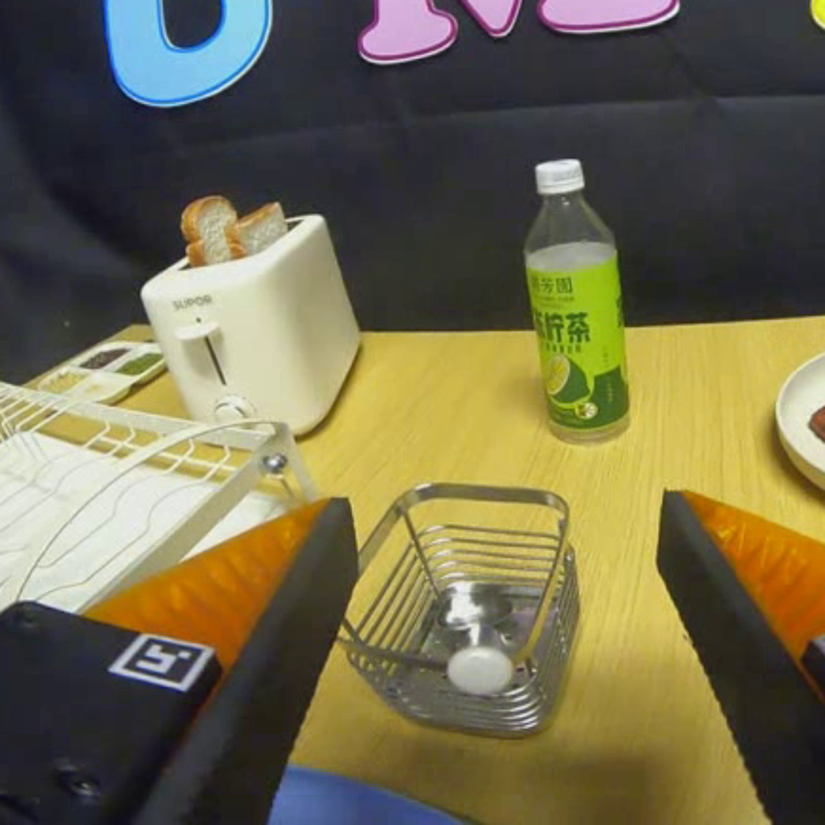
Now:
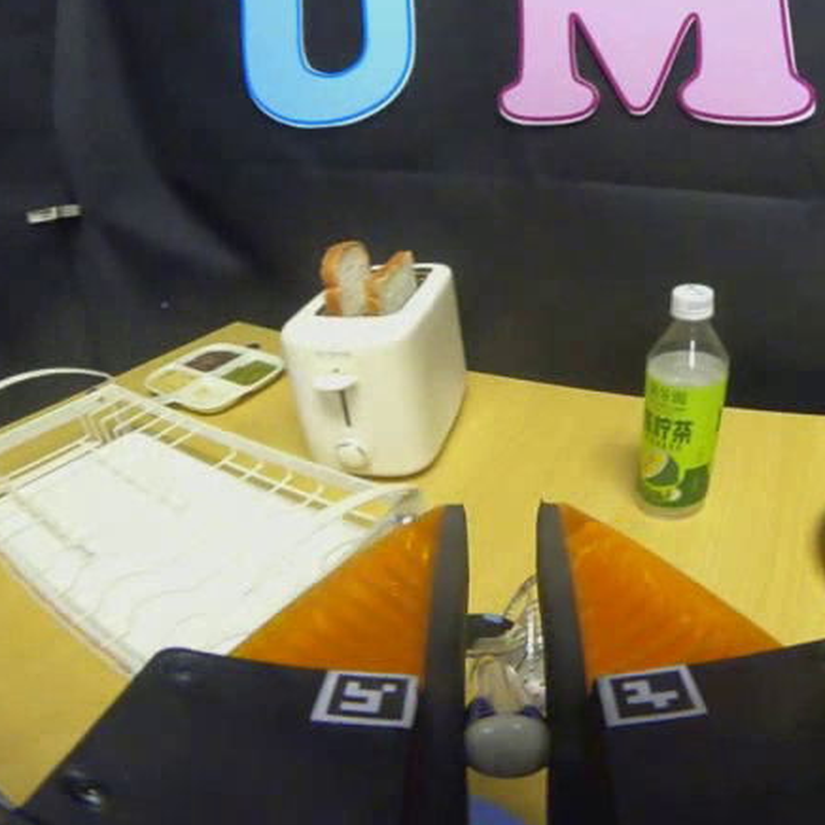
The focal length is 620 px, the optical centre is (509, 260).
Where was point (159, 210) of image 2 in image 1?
[45, 219]
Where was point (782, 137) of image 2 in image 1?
[651, 40]
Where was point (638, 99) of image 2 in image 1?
[497, 21]
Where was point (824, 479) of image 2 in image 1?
[761, 376]
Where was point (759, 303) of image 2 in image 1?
[654, 214]
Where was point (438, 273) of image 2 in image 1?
[309, 222]
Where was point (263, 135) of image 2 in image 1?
[135, 123]
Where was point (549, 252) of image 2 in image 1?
[427, 194]
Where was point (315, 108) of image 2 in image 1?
[180, 85]
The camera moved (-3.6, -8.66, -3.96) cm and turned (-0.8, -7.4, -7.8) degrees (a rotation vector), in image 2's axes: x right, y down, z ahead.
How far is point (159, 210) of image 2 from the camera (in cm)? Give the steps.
Match in image 1: (45, 219)
Lens distortion: too large to triangulate
Depth by eye ~ 93.4 cm
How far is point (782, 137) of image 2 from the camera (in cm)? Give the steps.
Match in image 1: (651, 40)
Lens distortion: too large to triangulate
Depth by eye ~ 59.3 cm
